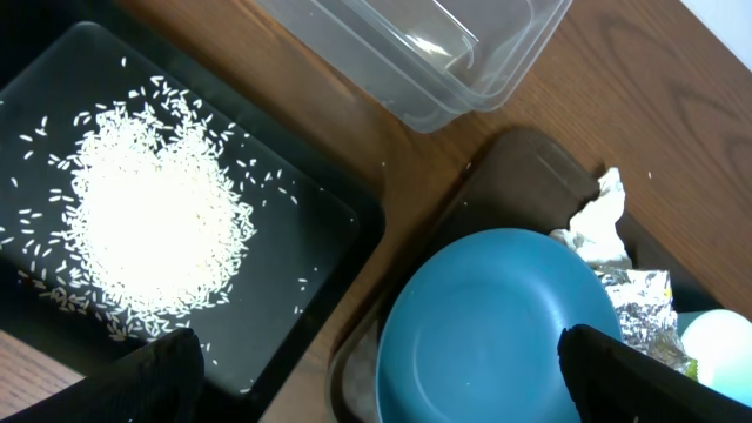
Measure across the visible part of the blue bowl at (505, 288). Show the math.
True size ≈ 18.6 cm
Edge pixels: (385, 326), (618, 326)
Size in the image = 618 − 385 = 233 px
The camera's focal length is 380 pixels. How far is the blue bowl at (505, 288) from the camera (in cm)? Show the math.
Distance from the camera = focal length × true size / size in the image = 380 × 18.6 / 233 = 30.3 cm
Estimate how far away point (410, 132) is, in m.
0.322
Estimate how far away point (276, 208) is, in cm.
28.4
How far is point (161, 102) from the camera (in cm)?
27.0
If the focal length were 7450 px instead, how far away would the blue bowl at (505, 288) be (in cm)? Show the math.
Distance from the camera = focal length × true size / size in the image = 7450 × 18.6 / 233 = 594.7 cm
